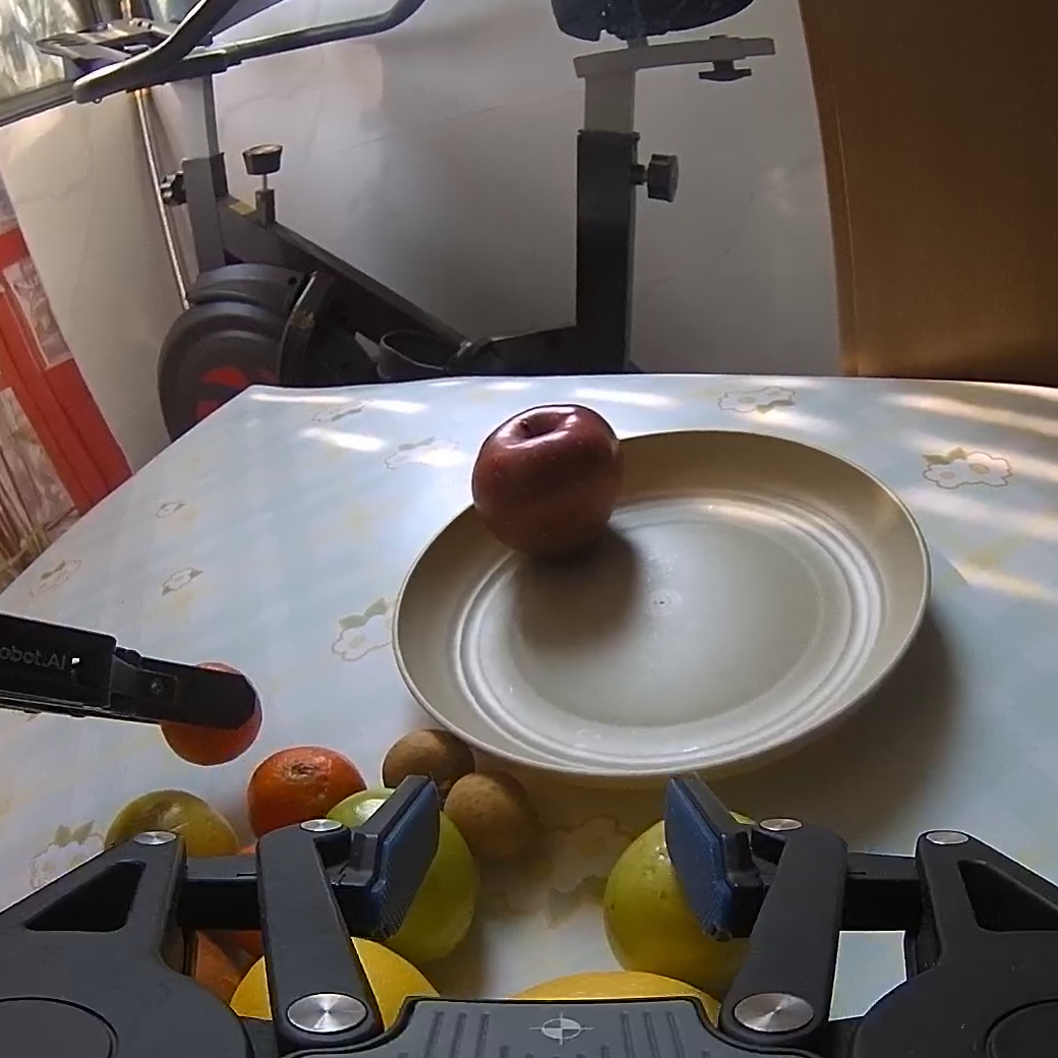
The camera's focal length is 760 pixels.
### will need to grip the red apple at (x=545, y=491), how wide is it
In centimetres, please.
Approximately 6.0 cm.

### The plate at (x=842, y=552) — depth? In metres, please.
Estimated at 0.283 m.

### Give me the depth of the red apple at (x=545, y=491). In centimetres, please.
Roughly 29.1 cm from the viewpoint.

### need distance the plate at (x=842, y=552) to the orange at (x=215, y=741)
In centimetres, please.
24.0 cm

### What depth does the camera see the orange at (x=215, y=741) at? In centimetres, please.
Looks like 23.5 cm.

